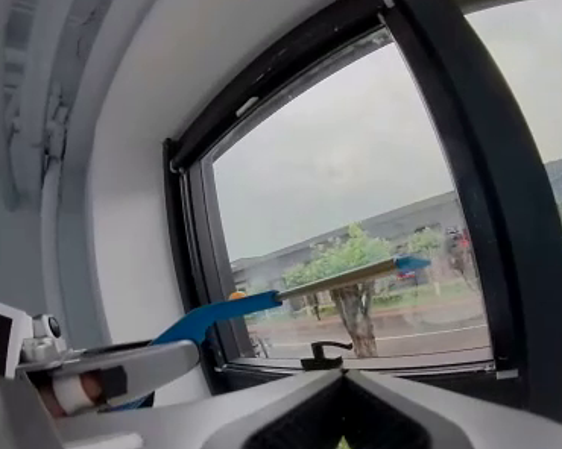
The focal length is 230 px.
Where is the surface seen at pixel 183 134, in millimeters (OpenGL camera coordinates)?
(-387, 350, -894)

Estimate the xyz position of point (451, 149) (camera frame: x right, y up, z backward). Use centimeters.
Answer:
(24.6, 12.4, -27.8)

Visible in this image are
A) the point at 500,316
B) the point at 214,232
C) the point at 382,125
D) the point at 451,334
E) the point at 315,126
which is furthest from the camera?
the point at 214,232

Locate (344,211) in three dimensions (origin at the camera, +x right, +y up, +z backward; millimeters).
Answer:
(142, 32, -513)

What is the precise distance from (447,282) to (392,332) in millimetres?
165

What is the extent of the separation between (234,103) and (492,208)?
0.641m

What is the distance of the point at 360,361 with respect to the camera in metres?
0.422

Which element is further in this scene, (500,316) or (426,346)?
(426,346)

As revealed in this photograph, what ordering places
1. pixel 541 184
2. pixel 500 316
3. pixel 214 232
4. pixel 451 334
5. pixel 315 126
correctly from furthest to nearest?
pixel 214 232, pixel 315 126, pixel 451 334, pixel 500 316, pixel 541 184

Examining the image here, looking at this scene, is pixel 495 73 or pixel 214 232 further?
pixel 214 232

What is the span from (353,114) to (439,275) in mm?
410

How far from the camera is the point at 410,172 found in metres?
0.408

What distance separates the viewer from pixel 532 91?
234 millimetres

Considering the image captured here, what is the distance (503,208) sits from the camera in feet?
0.672

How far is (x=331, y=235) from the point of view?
0.533 metres

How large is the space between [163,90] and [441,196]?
0.811m

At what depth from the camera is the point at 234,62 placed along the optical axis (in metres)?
0.631

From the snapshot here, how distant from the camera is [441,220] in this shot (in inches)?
14.17

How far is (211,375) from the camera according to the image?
2.293ft

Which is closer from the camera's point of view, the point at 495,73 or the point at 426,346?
the point at 495,73

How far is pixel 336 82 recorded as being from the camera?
536 mm

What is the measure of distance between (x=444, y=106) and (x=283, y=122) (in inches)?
17.75

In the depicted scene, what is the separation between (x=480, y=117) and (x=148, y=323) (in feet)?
3.048
